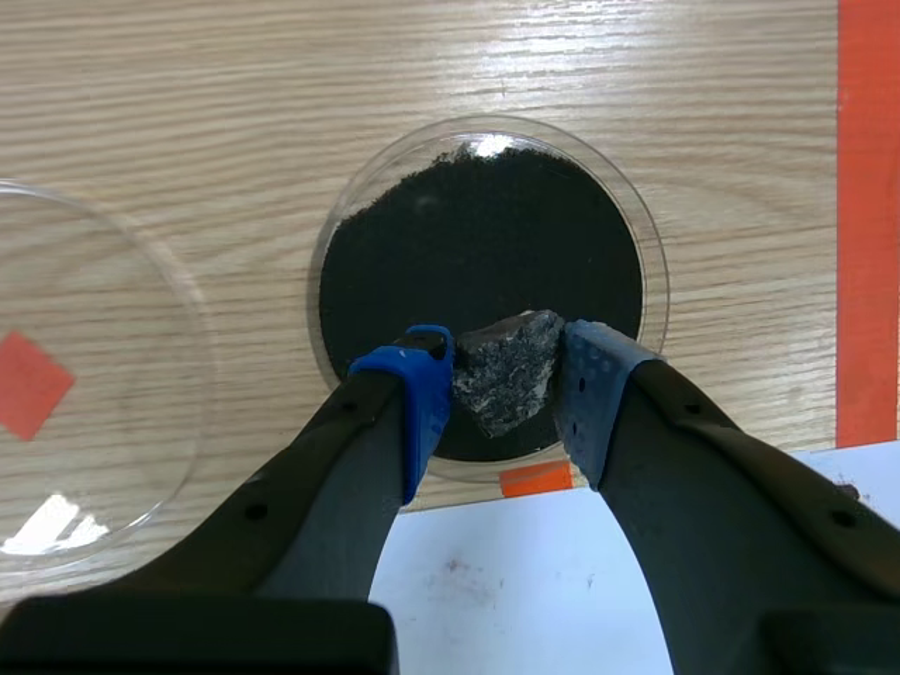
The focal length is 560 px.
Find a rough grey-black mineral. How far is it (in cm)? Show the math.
Position in the image: (506, 371)
Edge pixels: (501, 434), (511, 317)
Size in pixels = √((511 - 501)² + (434 - 317)²) = 117 px
Physical size ≈ 2.9 cm
Depth = focal length · physical size / size in pixels = 560 · 2.9 / 117 = 13.9 cm
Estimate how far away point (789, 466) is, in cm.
7.9
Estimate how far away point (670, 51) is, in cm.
14.5
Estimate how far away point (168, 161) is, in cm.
13.4
